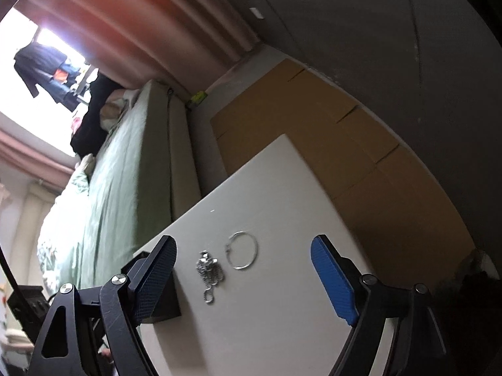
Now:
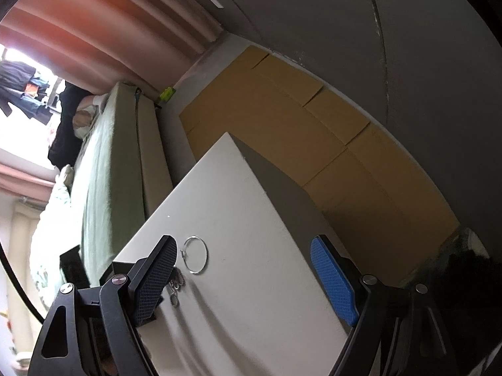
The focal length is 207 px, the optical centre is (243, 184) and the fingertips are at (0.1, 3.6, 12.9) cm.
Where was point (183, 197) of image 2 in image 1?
[225, 196]
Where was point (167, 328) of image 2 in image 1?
[193, 325]
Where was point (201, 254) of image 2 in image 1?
[248, 249]
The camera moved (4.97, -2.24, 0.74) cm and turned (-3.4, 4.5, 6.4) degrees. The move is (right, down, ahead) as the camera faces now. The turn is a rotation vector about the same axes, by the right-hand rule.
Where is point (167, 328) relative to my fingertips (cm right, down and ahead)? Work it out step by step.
Same point in image 1: (193, 325)
Lens distortion: too large to triangulate
Estimated depth ≈ 25.2 cm
Right of the camera ≈ -12.0 cm
Down from the camera ≈ 22.8 cm
From the fingertips = (right, down, depth) - fingertips = (-12.0, 22.8, 25.2) - (0.1, 3.6, 12.9) = (-12.1, 19.2, 12.3) cm
Between the fingers? no
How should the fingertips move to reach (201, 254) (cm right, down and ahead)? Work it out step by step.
Same point in image 1: (248, 249)
Lens distortion: too large to triangulate
Estimated depth ≈ 25.3 cm
Right of the camera ≈ -5.4 cm
Down from the camera ≈ 9.0 cm
From the fingertips = (right, down, depth) - fingertips = (-5.4, 9.0, 25.3) - (0.1, 3.6, 12.9) = (-5.5, 5.4, 12.4) cm
Between the fingers? no
